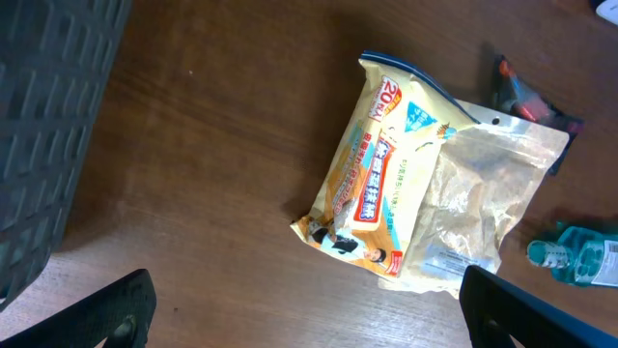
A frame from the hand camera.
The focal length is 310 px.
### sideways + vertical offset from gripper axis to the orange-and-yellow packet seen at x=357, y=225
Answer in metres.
0.045m to the right, 0.102m down

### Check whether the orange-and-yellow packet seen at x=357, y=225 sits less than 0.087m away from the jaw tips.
no

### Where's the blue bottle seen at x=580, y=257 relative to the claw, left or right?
right

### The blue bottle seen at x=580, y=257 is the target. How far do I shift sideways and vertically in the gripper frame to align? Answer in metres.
0.321m to the right, 0.178m down

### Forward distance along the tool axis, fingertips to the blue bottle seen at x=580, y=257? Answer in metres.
roughly 0.217m

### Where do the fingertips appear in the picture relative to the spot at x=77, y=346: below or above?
above

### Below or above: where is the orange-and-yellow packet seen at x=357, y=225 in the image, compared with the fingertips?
above

